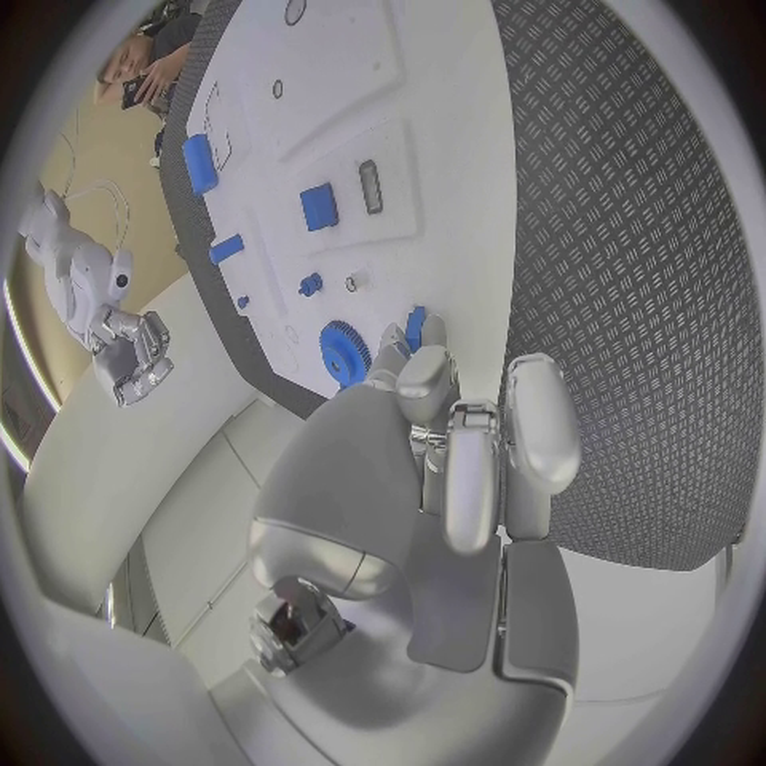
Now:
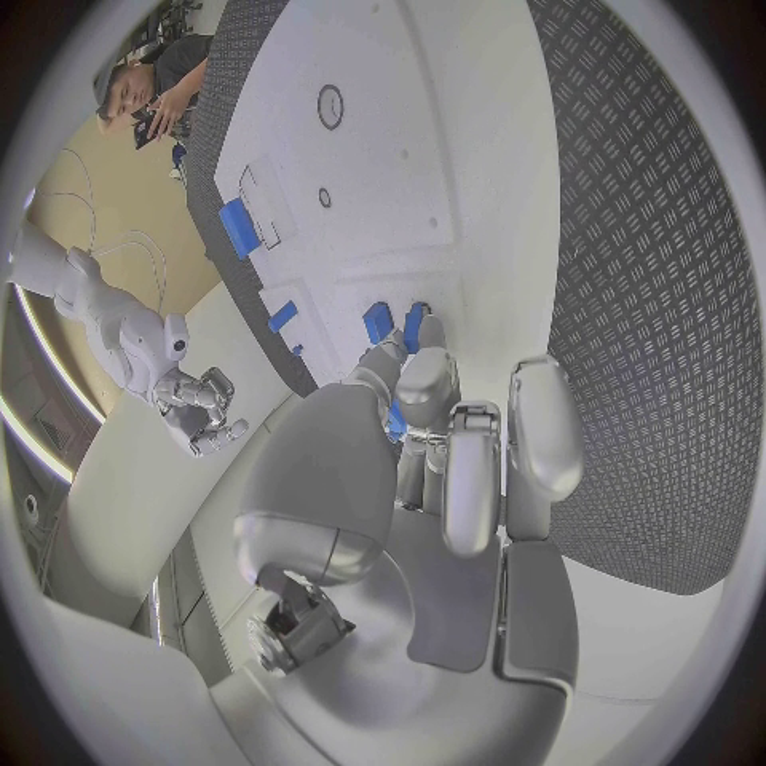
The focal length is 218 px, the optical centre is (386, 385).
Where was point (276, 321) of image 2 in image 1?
[218, 252]
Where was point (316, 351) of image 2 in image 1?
[262, 301]
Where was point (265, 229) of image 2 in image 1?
[221, 147]
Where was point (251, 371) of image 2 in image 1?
[212, 369]
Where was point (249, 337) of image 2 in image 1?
[212, 333]
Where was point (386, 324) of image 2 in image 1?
[326, 202]
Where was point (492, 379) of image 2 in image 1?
[457, 253]
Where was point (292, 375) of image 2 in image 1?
[244, 353]
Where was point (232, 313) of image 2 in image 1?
[196, 306]
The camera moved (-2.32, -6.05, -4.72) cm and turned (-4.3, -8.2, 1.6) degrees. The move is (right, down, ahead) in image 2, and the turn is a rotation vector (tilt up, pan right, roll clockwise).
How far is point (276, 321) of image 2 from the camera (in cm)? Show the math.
In image 1: (218, 252)
Lens distortion: too large to triangulate
Estimated depth ≈ 22.8 cm
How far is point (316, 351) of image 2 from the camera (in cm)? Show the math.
In image 1: (262, 301)
Lens distortion: too large to triangulate
Estimated depth ≈ 28.0 cm
